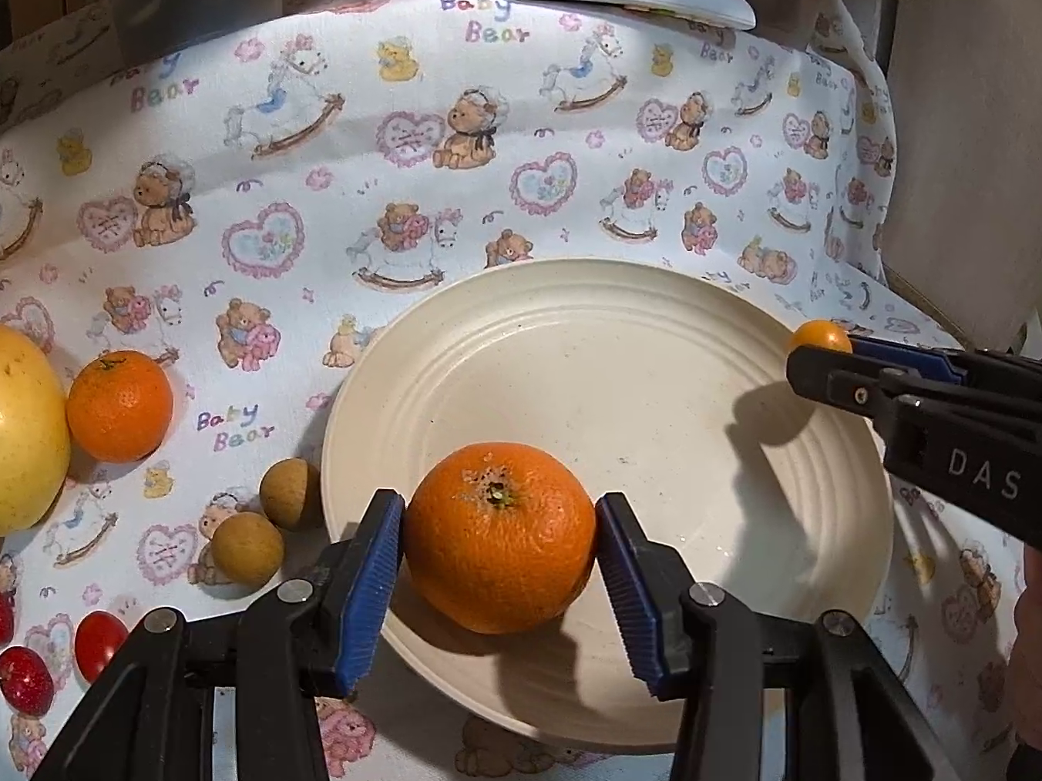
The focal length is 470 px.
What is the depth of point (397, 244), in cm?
20.3
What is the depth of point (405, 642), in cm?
9.6
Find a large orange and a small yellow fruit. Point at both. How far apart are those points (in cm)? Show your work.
Large orange: at (498, 531), depth: about 10.0 cm
Small yellow fruit: at (246, 544), depth: about 12.1 cm
Gap across the image: about 7.6 cm
Depth gap = 12.1 - 10.0 = 2.1 cm
Distance = sqrt(gap across the image^2 + depth gap^2) = sqrt(7.6^2 + 2.1^2) = 7.9 cm
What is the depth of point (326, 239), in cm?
18.8
